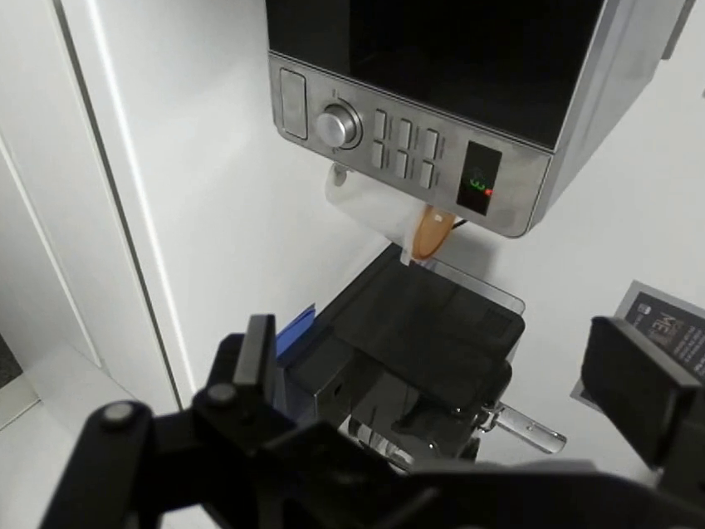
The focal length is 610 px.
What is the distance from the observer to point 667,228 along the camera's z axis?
84.5 cm

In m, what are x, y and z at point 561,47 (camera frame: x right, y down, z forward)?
(0.113, -0.118, 0.336)

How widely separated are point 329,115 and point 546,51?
0.565ft

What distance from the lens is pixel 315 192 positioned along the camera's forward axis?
0.70m

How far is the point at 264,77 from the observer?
0.52 m

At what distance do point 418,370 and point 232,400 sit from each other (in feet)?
2.37

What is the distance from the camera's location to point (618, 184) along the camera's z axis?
84.9 centimetres

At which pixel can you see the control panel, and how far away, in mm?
(449, 160), 426 mm

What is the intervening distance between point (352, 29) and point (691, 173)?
1.834ft

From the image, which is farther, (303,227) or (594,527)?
(303,227)

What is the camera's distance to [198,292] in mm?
607

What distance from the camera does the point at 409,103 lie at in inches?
16.48

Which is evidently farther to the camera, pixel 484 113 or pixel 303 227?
pixel 303 227

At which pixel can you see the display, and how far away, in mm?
(480, 178), 419 mm

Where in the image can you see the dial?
(338, 125)

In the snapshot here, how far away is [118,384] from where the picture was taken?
887 mm

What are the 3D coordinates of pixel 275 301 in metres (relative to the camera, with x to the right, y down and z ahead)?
(-0.096, 0.045, 0.751)

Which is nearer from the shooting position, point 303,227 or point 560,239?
point 303,227

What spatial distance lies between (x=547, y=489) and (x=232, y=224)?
531 mm

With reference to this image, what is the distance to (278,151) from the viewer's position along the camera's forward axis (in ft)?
1.96
